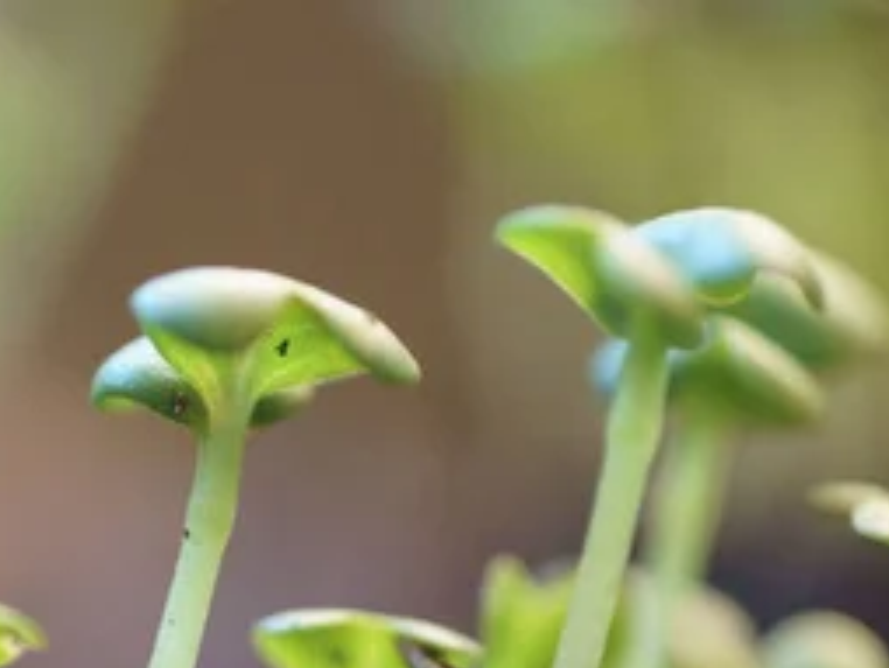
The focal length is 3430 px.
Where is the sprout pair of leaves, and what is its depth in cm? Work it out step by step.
Location: (243, 347)
Opposite edges: (96, 372), (397, 337)
Size in the image = sqrt((397 - 96)^2 + (372 - 337)^2) = 303 px
Actual size: about 1.2 cm
Depth = focal length * actual size / size in the image = 3430 * 1.2 / 303 = 13.6 cm
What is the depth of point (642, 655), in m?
0.175
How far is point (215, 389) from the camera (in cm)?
14.1
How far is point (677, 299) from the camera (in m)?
0.136
